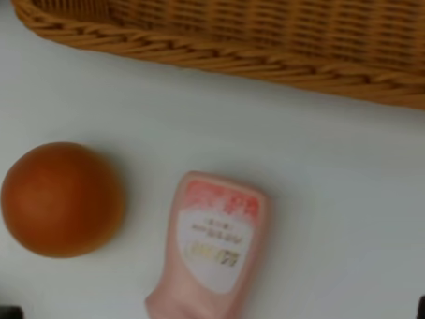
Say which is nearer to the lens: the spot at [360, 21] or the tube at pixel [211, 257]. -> tube at pixel [211, 257]
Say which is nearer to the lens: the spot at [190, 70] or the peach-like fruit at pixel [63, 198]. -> peach-like fruit at pixel [63, 198]
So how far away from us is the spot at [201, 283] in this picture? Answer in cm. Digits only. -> 30.4
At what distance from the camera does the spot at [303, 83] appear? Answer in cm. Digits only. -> 29.8
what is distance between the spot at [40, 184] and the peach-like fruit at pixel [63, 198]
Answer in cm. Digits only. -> 1.5
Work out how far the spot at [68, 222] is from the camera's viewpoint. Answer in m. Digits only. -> 0.308
